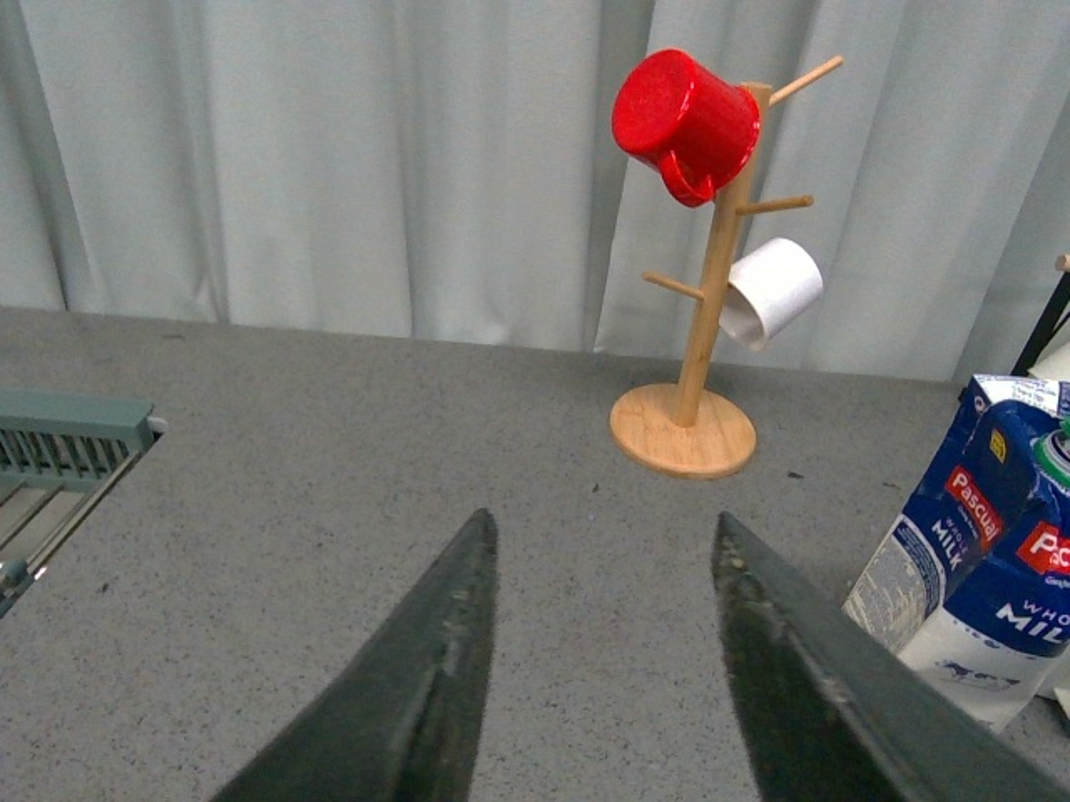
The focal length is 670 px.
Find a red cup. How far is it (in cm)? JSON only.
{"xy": [689, 124], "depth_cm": 39.8}
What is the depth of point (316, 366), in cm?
66.3
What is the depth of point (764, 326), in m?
0.519
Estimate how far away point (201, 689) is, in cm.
37.2
